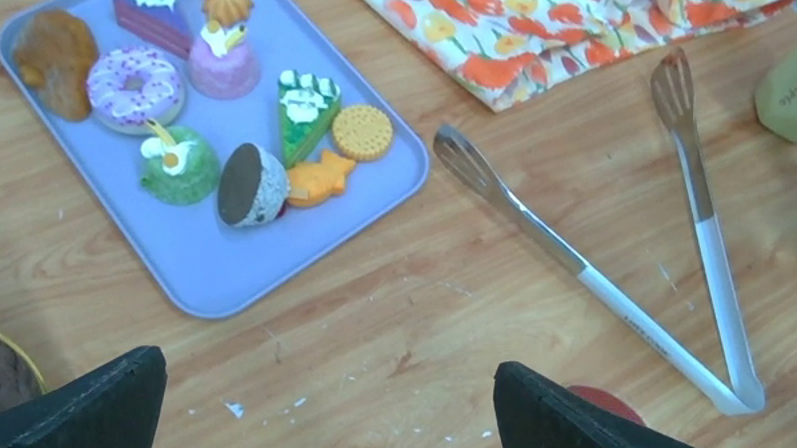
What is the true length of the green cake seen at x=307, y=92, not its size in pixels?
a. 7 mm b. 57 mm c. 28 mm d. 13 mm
b.

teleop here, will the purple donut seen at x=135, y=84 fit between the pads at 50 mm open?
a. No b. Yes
a.

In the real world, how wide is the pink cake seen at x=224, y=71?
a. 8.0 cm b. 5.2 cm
b.

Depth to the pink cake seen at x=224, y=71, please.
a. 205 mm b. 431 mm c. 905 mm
b.

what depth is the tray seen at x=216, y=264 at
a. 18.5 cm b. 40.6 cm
b.

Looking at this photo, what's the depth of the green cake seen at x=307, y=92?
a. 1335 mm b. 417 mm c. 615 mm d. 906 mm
b.

